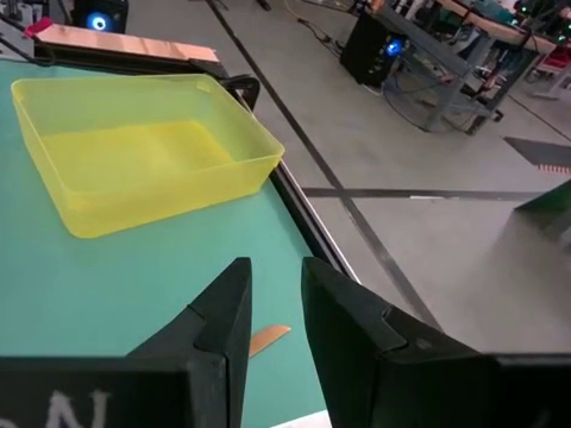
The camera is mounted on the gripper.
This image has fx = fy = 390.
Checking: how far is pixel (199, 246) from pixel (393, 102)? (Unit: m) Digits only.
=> 3.31
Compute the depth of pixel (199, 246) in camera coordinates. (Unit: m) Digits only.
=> 0.39
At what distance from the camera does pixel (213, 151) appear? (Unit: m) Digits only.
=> 0.52
